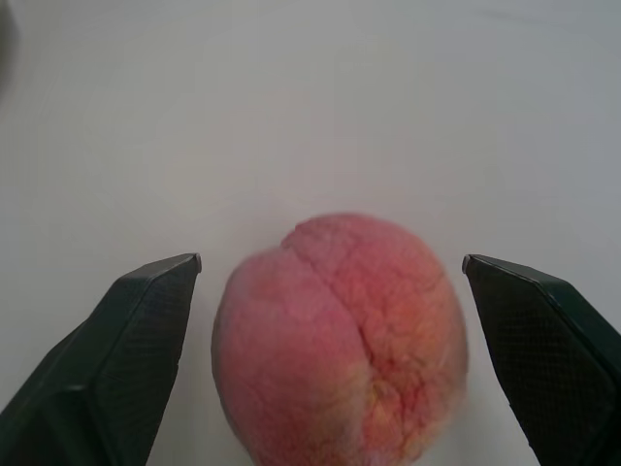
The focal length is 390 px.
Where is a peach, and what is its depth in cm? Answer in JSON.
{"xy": [340, 349], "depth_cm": 6.6}
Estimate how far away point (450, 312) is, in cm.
8.5
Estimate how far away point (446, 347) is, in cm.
8.1
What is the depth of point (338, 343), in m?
0.067
